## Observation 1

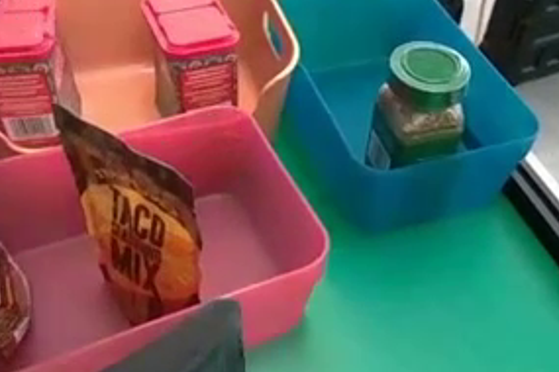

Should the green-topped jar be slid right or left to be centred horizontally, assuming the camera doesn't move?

left

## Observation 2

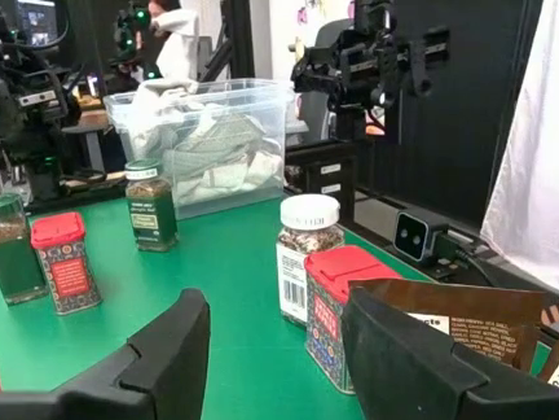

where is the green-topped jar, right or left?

left

